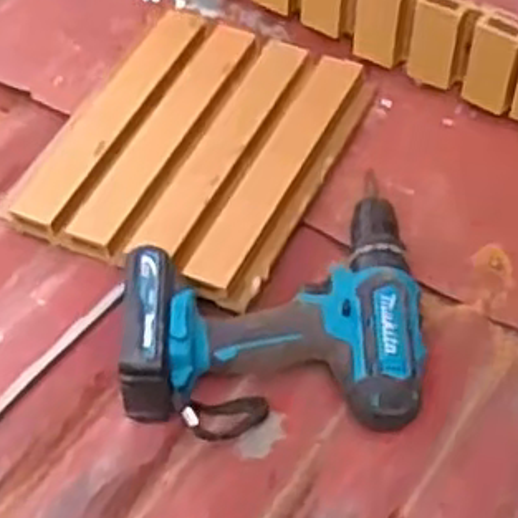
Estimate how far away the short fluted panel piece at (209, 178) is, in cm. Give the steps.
Endpoints: (0, 212), (373, 93)
True size ≈ 31.6 cm
Size in the image = √((373 − 0)² + (212 − 93)²) = 392 px
Focal length ≈ 980 px
Distance from the camera = focal length × true size ÷ size in the image = 980 × 31.6 ÷ 392 = 79.0 cm
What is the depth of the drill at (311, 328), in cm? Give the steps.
Endpoints: (122, 309), (421, 309)
True size ≈ 22.1 cm
Size in the image = 421 − 122 = 299 px
Distance from the camera = focal length × true size ÷ size in the image = 980 × 22.1 ÷ 299 = 72.4 cm
